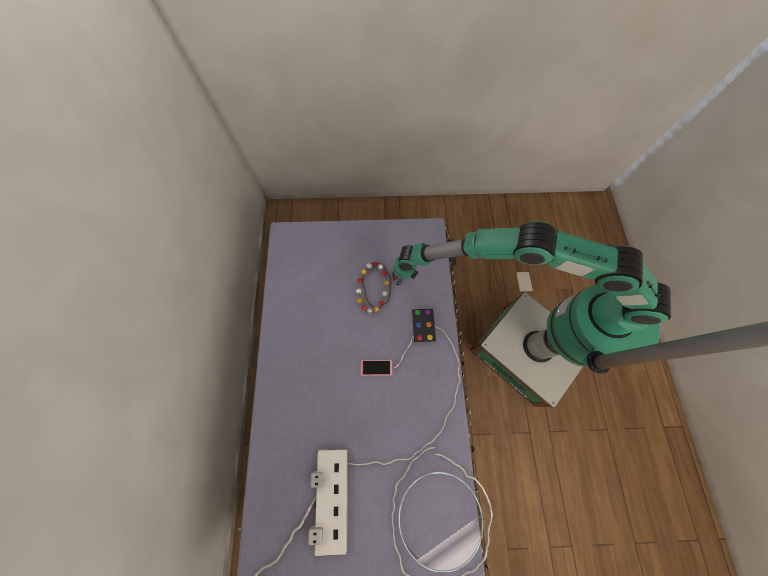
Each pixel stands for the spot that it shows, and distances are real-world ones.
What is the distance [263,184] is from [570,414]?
2.819 m

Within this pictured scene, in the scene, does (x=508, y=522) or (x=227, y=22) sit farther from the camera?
(x=508, y=522)

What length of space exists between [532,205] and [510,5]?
1567 millimetres

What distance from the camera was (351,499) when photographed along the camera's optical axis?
4.434 ft

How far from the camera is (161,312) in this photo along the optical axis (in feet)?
4.445

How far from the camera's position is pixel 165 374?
4.489 feet

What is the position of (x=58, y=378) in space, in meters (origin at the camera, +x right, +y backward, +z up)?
(-0.942, -0.913, -0.262)

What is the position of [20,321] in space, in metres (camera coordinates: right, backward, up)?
(-0.946, -0.820, -0.087)

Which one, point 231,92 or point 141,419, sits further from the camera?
point 231,92

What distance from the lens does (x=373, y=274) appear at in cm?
169.8

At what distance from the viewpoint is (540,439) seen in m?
2.092

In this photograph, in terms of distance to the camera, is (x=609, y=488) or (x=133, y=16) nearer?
(x=133, y=16)

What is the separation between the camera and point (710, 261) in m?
1.956

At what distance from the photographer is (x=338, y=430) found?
1441mm

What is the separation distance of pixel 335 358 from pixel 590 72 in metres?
2.060

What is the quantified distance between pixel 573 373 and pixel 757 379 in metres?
0.915

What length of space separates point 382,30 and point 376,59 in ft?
0.453

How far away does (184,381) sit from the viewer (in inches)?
59.04

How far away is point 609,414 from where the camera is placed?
214.7 cm

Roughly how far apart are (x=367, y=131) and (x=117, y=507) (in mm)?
2185

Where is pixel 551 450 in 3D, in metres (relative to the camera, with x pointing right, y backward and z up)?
(1.100, -2.071, -1.067)

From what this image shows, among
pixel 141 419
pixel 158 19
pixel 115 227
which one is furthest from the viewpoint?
pixel 158 19

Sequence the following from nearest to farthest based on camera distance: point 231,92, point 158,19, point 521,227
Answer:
point 521,227, point 158,19, point 231,92
